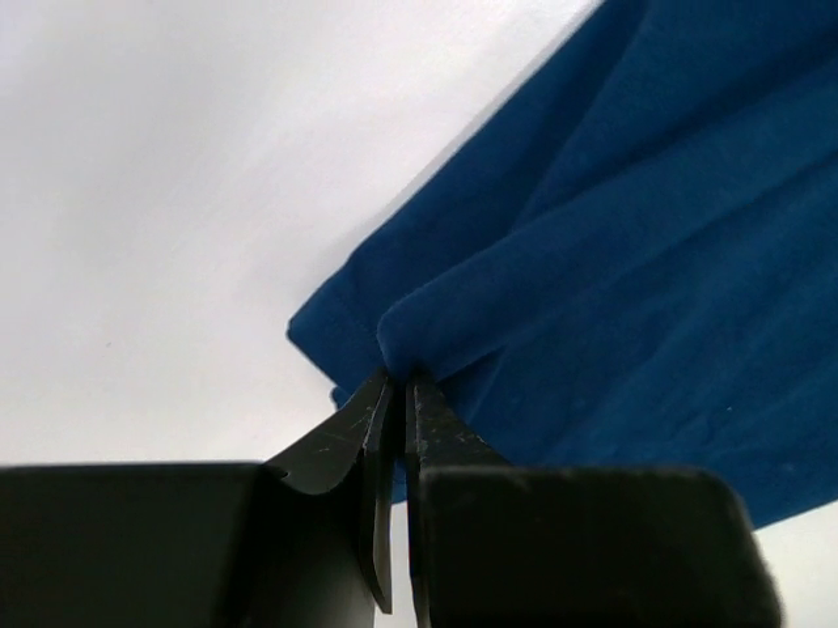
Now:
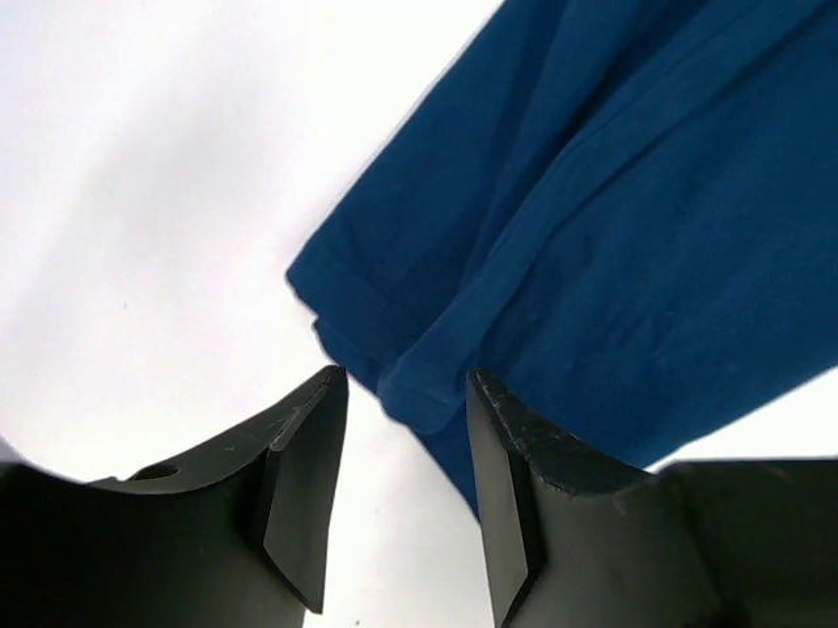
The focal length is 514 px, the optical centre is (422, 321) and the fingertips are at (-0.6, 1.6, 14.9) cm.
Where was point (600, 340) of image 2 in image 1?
[650, 429]
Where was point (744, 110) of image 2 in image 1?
out of view
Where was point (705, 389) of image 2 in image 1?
[755, 486]
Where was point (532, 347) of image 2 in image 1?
[576, 433]
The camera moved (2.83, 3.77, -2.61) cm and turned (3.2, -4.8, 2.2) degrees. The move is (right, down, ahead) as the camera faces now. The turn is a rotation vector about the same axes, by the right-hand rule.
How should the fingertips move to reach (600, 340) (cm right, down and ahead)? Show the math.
Match in image 1: (650, 429)
Lens distortion: small
With the camera's turn undone = (650, 429) rotated by (-3.2, 4.8, -2.2) degrees = (712, 454)
Parallax in y = 454 - 340 = 114 px
Pixels from centre = 454 - 321 = 133 px
Depth = (focal length * move down - pixels from centre * move ahead) / parallax = (514 * 3.77 - 133 * (-2.61)) / 114 = (1937.78 - (-347.13)) / 114 = 2284.91 / 114 = 20.0 cm
Right of the camera = (x - centre x) * depth / focal length = (600 - 422) * 20.0 / 514 = 6.9 cm
Down from the camera = (y - centre y) * depth / focal length = (340 - 321) * 20.0 / 514 = 0.7 cm
From the fingertips = (right, down, depth) - fingertips = (6.9, 0.7, 20.0) - (-0.6, 1.6, 14.9) = (7.5, -0.9, 5.1) cm
Between the fingers? no
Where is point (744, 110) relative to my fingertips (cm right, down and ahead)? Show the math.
Match in image 1: out of view, so can't triangulate
Estimated depth: about 15.7 cm
Right of the camera: about 10.0 cm
Down from the camera: about -6.5 cm
From the fingertips = (right, down, depth) - fingertips = (10.0, -6.5, 15.7) - (-0.6, 1.6, 14.9) = (10.6, -8.1, 0.8) cm
Between the fingers? no
